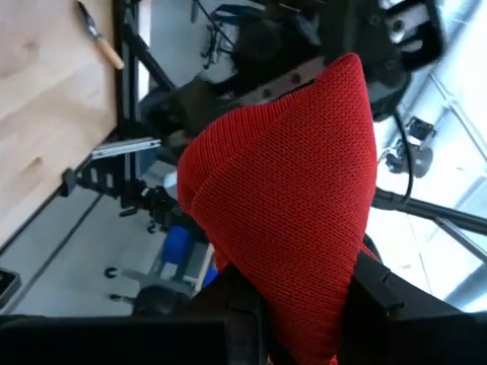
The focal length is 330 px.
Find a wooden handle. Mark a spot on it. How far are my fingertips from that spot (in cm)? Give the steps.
Where the fingertips would meet: at (289, 243), depth ~ 11.0 cm
Wooden handle: at (107, 49), depth ~ 59.5 cm
Forward = object depth - fingertip depth = 59.5 - 11.0 = 48.5 cm
Right of the fingertips ~ -28.8 cm
Down from the fingertips ~ -26.8 cm
Distance = sqrt(forward**2 + right**2 + down**2) = sqrt(48.5**2 + (-28.8)**2 + (-26.8)**2) = 62.4 cm
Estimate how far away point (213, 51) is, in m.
4.780
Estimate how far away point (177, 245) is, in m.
3.808
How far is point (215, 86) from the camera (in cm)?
22.1
